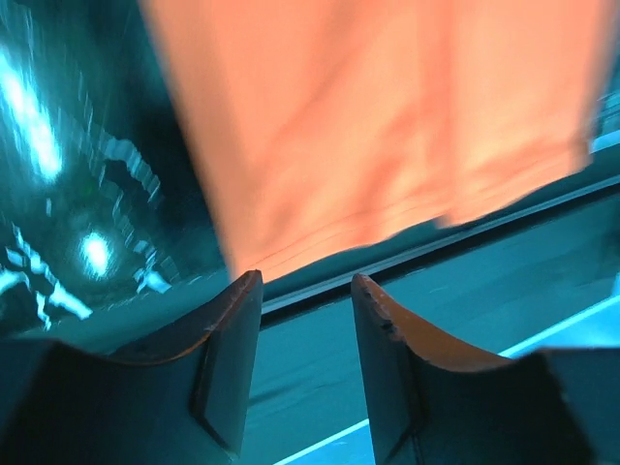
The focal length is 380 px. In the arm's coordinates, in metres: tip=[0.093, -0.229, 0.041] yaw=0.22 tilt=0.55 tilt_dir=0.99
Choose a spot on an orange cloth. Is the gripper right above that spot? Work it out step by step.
Orange cloth: pixel (345, 121)
Where the gripper would land: (276, 242)
Error right in the picture ≈ 0.033 m
Error up in the picture ≈ 0.053 m
Picture right, in the arm's axes = (cos(yaw), sin(yaw)) = (cos(0.22), sin(0.22)) = (0.976, 0.218)
Picture up, in the arm's axes = (-sin(yaw), cos(yaw)) = (-0.218, 0.976)
Move = error right * picture right + error up * picture up = 0.033 * (0.976, 0.218) + 0.053 * (-0.218, 0.976) = (0.021, 0.059) m
Goal = tip + move = (0.093, -0.229) + (0.021, 0.059) = (0.114, -0.170) m
Distance to move = sqrt(0.021^2 + 0.059^2) = 0.063 m
Lined up (within 0.02 m)? 0.063 >= 0.02, so no
